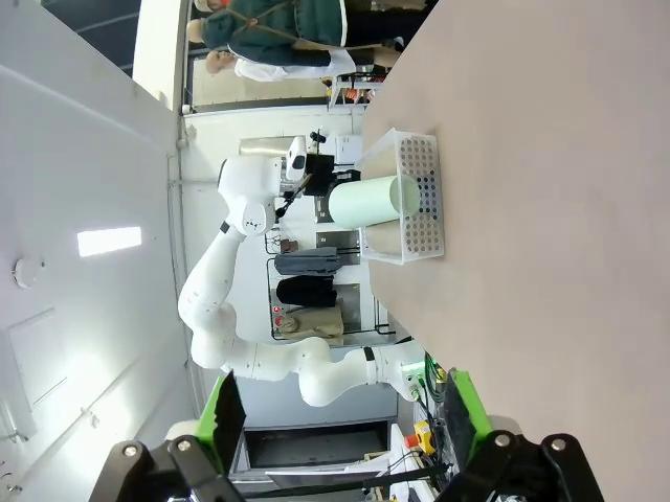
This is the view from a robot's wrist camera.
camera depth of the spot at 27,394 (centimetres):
141.3
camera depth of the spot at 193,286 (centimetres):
86.8
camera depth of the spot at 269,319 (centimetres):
432.1
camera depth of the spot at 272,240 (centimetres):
416.1
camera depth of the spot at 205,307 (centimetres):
87.7
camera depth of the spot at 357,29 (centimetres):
175.1
